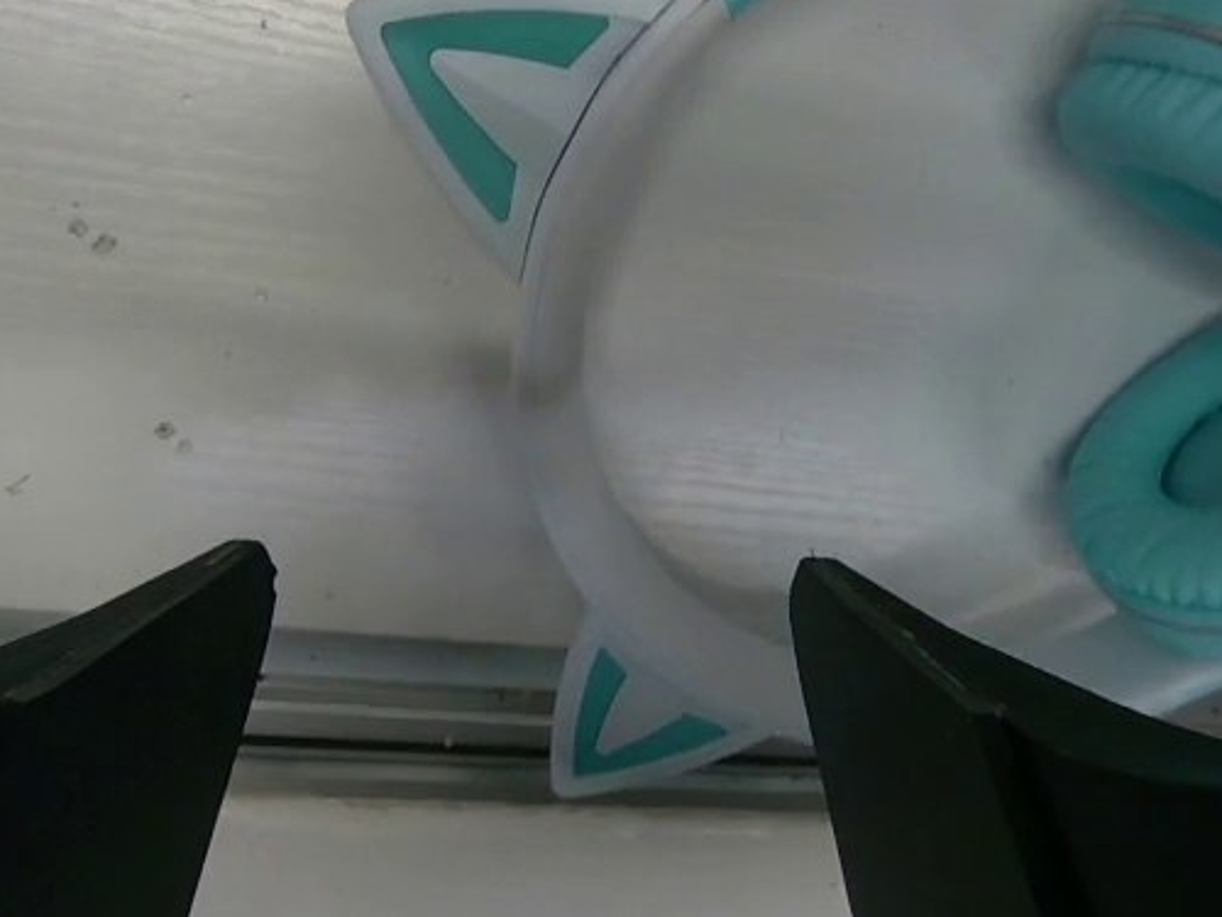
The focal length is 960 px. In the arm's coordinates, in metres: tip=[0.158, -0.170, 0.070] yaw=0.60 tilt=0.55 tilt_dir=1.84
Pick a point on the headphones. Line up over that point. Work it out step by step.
Headphones: pixel (1203, 103)
Spot straight below the gripper: (482, 434)
Gap right in the image: about 0.112 m
Gap up in the image: about 0.069 m
Image right, in the arm's axes = (cos(yaw), sin(yaw)) = (cos(0.60), sin(0.60)) = (0.825, 0.565)
Image up, in the arm's axes = (-sin(yaw), cos(yaw)) = (-0.565, 0.825)
Move = gap right * image right + gap up * image up = 0.112 * (0.825, 0.565) + 0.069 * (-0.565, 0.825) = (0.053, 0.120) m
New position = tip + move = (0.158, -0.170) + (0.053, 0.120) = (0.211, -0.050) m
Length of the move = sqrt(0.053^2 + 0.120^2) = 0.131 m
Lined up already (within 0.02 m)? 0.131 >= 0.02, so no
